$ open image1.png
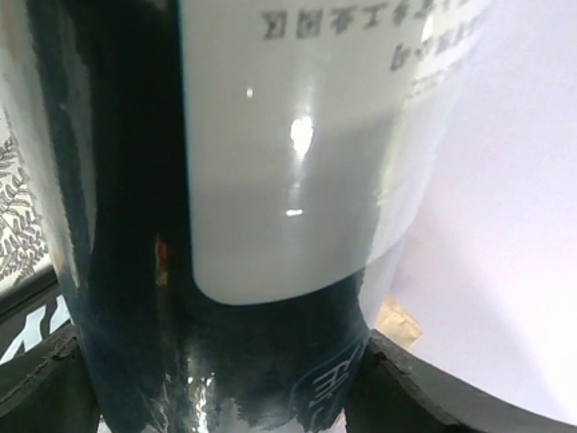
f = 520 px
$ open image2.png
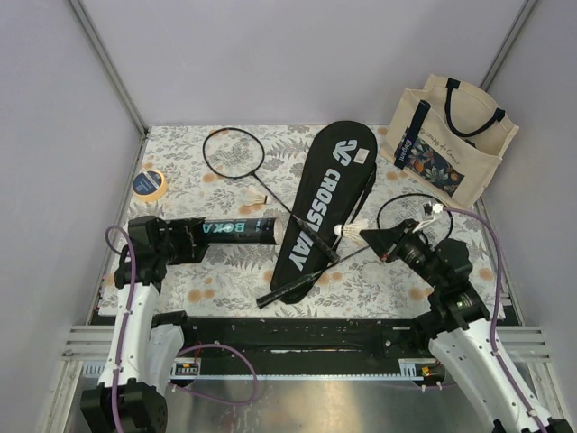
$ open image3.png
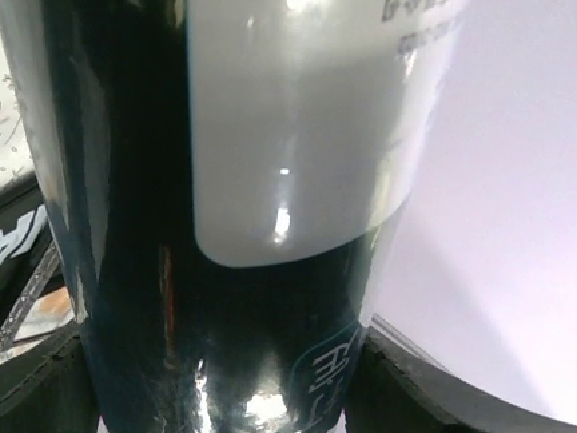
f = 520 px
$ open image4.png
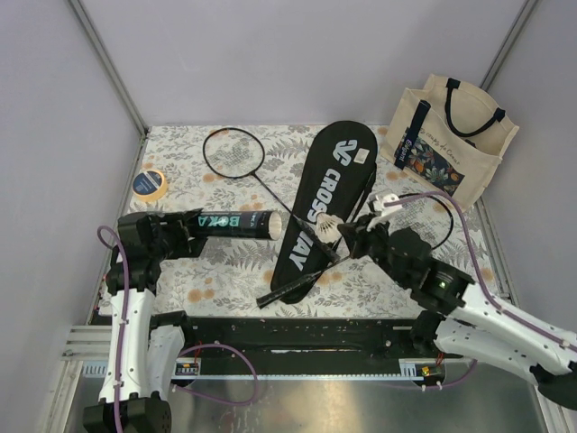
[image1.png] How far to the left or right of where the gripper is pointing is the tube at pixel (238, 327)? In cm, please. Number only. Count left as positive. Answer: -0.4
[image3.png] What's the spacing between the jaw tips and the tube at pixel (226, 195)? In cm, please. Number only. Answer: 8.6
